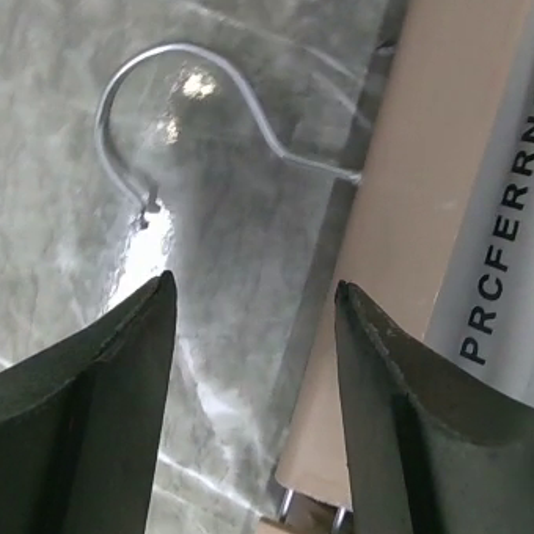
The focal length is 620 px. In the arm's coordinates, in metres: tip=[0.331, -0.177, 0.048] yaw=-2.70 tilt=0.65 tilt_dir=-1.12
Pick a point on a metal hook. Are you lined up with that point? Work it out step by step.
Metal hook: pixel (182, 47)
Where the gripper would land if lowered vertically: (262, 251)
Error right in the picture ~ -0.022 m
Error up in the picture ~ 0.059 m
Picture right, in the arm's axes = (cos(yaw), sin(yaw)) = (cos(-2.70), sin(-2.70)) = (-0.904, -0.427)
Picture up, in the arm's axes = (-sin(yaw), cos(yaw)) = (0.427, -0.904)
Move = error right * picture right + error up * picture up = -0.022 * (-0.904, -0.427) + 0.059 * (0.427, -0.904) = (0.045, -0.044) m
Goal = tip + move = (0.331, -0.177) + (0.045, -0.044) = (0.376, -0.221) m
Distance to move = sqrt(0.045**2 + (-0.044)**2) = 0.063 m
Lined up (within 0.02 m)? 0.063 >= 0.02, so no
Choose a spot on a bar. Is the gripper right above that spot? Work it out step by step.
Bar: pixel (471, 123)
Where the gripper would land if lowered vertically: (262, 251)
Error right in the picture ~ 0.054 m
Error up in the picture ~ 0.041 m
Picture right, in the arm's axes = (cos(yaw), sin(yaw)) = (cos(-2.70), sin(-2.70)) = (-0.904, -0.427)
Picture up, in the arm's axes = (-sin(yaw), cos(yaw)) = (0.427, -0.904)
Move = error right * picture right + error up * picture up = 0.054 * (-0.904, -0.427) + 0.041 * (0.427, -0.904) = (-0.031, -0.060) m
Goal = tip + move = (0.331, -0.177) + (-0.031, -0.060) = (0.300, -0.237) m
Distance to move = sqrt((-0.031)**2 + (-0.060)**2) = 0.068 m
Lined up (within 0.02 m)? 0.068 >= 0.02, so no
